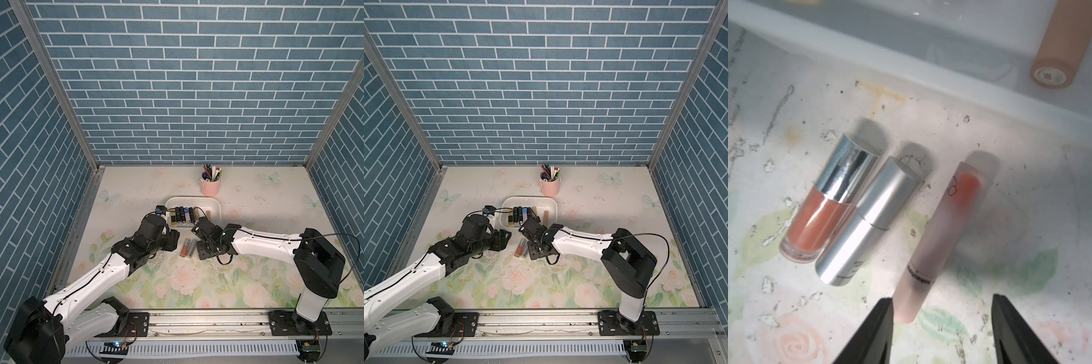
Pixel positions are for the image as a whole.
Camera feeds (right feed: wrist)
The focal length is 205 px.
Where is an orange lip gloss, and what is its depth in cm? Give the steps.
Location: (819, 214)
Opposite edges: (810, 191), (845, 212)
Span in pixels = sqrt((845 - 810)^2 + (212 - 191)^2) = 41 px
Physical span: about 2.2 cm
Depth = focal length * physical span / span in pixels = 205 * 2.2 / 41 = 11.0 cm
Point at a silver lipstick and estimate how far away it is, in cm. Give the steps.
Location: (864, 221)
Opposite edges: (853, 209), (884, 232)
Span in pixels = sqrt((884 - 853)^2 + (232 - 209)^2) = 39 px
Physical span: about 2.1 cm
Depth = focal length * physical span / span in pixels = 205 * 2.1 / 39 = 11.0 cm
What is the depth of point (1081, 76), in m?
0.114
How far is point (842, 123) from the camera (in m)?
0.132
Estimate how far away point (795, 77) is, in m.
0.133
